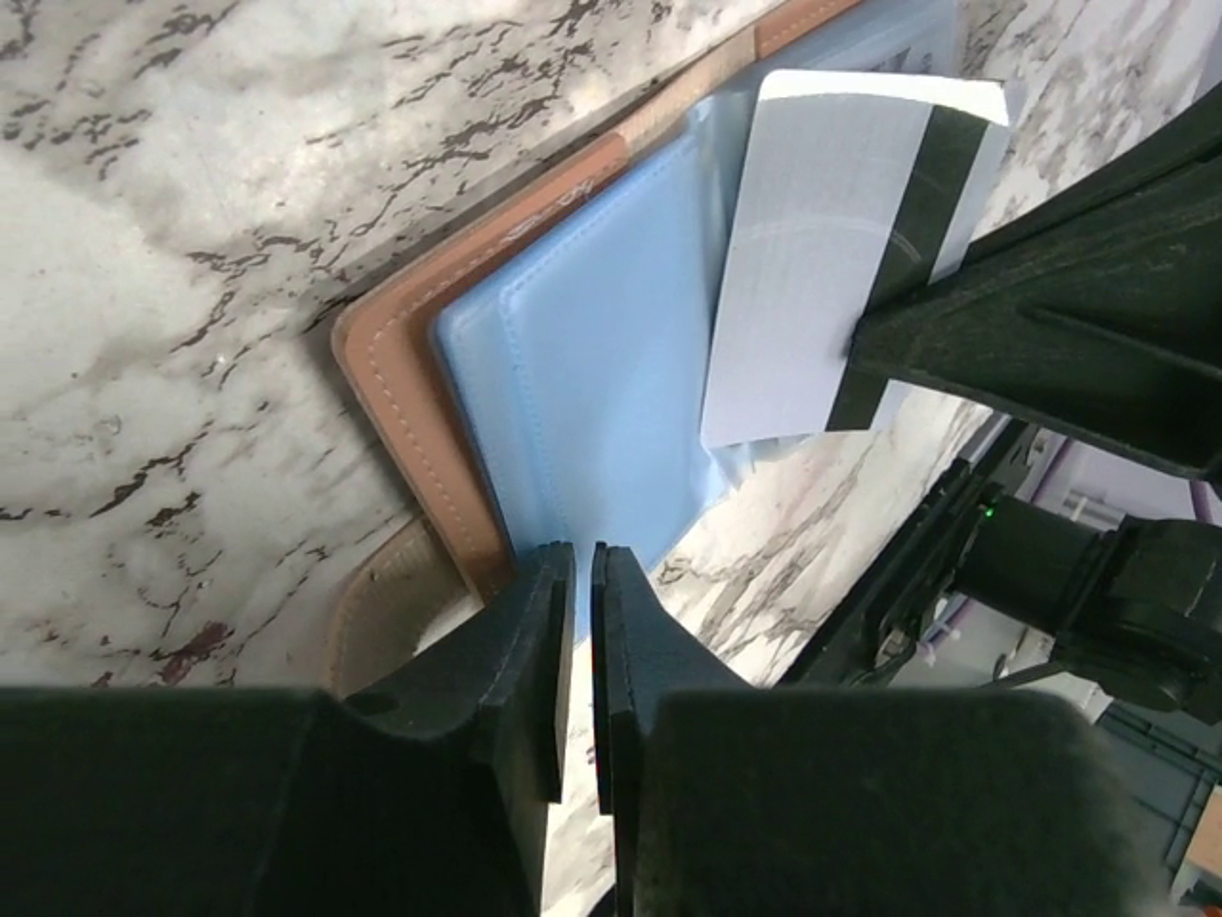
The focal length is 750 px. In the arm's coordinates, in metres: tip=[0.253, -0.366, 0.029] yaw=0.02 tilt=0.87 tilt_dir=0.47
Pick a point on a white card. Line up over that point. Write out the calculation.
White card: at (806, 237)
Spot straight below the gripper: (583, 562)
Offset right in the picture ≈ 0.059 m
Offset up in the picture ≈ 0.055 m
Picture right, in the arm's axes = (cos(yaw), sin(yaw)) = (cos(0.02), sin(0.02)) = (1.000, 0.020)
Picture up, in the arm's axes = (-sin(yaw), cos(yaw)) = (-0.020, 1.000)
Move = offset right × picture right + offset up × picture up = 0.059 × (1.000, 0.020) + 0.055 × (-0.020, 1.000) = (0.058, 0.056) m
Target = tip + move = (0.253, -0.366) + (0.058, 0.056) = (0.311, -0.310) m
Length of the move = √(0.058² + 0.056²) = 0.081 m
Lined up to begin with (within 0.02 m)? 0.081 ≥ 0.02, so no
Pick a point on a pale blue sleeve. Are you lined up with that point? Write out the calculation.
Pale blue sleeve: at (575, 383)
Spot straight below the gripper: (583, 562)
Offset right in the picture ≈ 0.002 m
Offset up in the picture ≈ 0.038 m
Picture right, in the arm's axes = (cos(yaw), sin(yaw)) = (cos(0.02), sin(0.02)) = (1.000, 0.020)
Picture up, in the arm's axes = (-sin(yaw), cos(yaw)) = (-0.020, 1.000)
Move = offset right × picture right + offset up × picture up = 0.002 × (1.000, 0.020) + 0.038 × (-0.020, 1.000) = (0.001, 0.038) m
Target = tip + move = (0.253, -0.366) + (0.001, 0.038) = (0.254, -0.328) m
Length of the move = √(0.001² + 0.038²) = 0.038 m
Lined up (within 0.02 m)? 0.038 ≥ 0.02, so no
